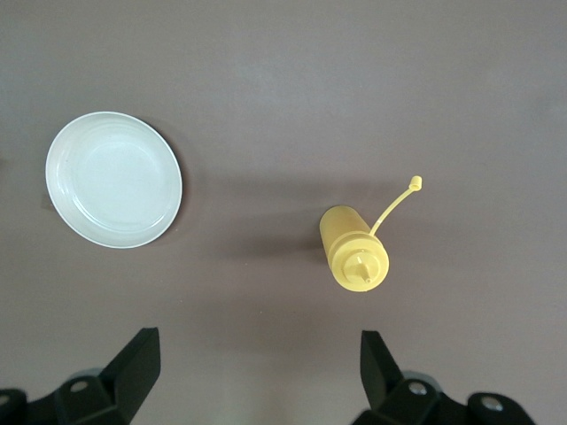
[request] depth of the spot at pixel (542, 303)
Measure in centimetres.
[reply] It's about 54.6 cm away.
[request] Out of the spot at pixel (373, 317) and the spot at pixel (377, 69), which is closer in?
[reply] The nearer one is the spot at pixel (377, 69).
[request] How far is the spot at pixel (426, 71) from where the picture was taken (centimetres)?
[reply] 46.9 cm from the camera.
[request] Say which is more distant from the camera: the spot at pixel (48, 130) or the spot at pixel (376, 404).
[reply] the spot at pixel (48, 130)
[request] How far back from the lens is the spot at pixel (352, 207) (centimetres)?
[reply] Close to 51.5 cm.
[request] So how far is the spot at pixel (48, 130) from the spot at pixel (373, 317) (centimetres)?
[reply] Just about 57.5 cm.
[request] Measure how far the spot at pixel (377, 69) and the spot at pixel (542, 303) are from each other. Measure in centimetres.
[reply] Approximately 45.3 cm.
